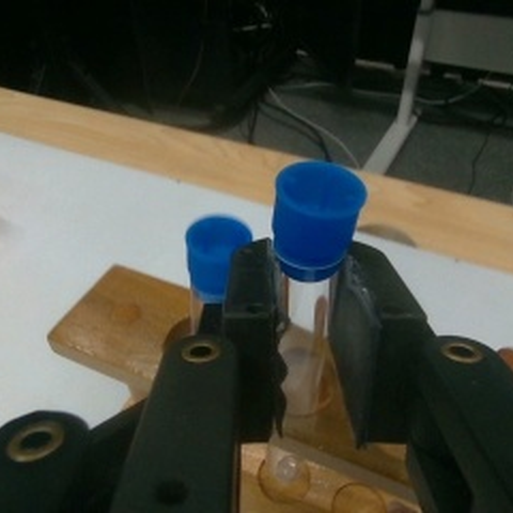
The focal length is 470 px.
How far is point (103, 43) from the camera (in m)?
1.37
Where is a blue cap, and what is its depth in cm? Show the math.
Pixel: (313, 253)
Edges: (291, 277), (329, 163)
Size in the image = √((329 − 291)² + (277 − 163)²) = 120 px
Real size ≈ 2.1 cm
Depth = focal length × real size ÷ size in the image = 470 × 2.1 ÷ 120 = 8.2 cm
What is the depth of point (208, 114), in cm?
162.5
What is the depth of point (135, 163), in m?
0.41
